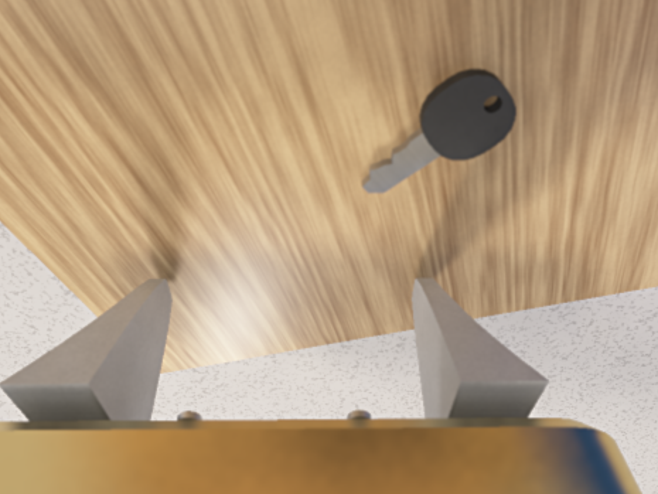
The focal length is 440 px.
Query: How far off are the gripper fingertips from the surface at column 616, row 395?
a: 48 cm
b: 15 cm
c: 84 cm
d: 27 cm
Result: b
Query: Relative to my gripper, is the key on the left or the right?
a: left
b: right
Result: b
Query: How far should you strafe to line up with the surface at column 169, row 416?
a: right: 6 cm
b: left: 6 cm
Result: b
